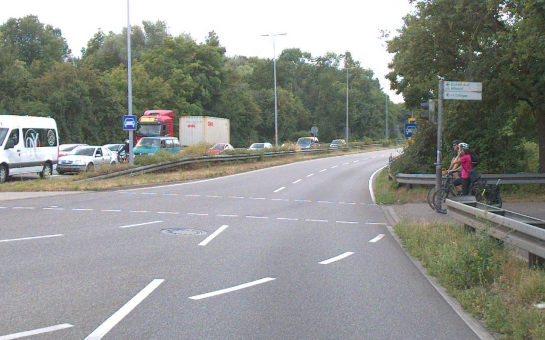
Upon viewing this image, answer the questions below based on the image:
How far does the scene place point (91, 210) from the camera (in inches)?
642

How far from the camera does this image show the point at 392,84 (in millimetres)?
42934

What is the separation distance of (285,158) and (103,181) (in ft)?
93.2

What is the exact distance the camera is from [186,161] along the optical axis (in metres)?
36.1

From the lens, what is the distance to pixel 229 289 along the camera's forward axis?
7727 mm

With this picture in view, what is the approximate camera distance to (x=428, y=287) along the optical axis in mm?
8196

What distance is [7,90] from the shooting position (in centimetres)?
5589

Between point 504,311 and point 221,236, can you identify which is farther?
point 221,236

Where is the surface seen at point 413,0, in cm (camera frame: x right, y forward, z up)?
(503, 2444, 578)

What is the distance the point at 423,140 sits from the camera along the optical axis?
89.0 ft

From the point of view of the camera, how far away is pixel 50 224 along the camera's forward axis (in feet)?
43.9

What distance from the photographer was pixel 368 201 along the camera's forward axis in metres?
22.0

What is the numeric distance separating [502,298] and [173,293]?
11.0ft

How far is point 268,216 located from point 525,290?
9847 millimetres

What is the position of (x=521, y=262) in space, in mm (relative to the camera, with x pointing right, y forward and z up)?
(3157, 8773, -1123)

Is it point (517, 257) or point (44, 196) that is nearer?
point (517, 257)

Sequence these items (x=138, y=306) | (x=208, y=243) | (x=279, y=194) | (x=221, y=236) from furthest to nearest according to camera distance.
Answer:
(x=279, y=194) > (x=221, y=236) > (x=208, y=243) > (x=138, y=306)

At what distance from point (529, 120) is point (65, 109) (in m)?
41.6

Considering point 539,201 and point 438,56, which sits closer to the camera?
point 539,201

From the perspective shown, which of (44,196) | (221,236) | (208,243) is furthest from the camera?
(44,196)

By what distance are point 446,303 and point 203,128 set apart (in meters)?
53.1

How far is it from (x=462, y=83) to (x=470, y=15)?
91.6 inches

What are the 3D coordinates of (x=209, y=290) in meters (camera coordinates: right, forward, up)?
(-0.70, 7.64, -1.27)
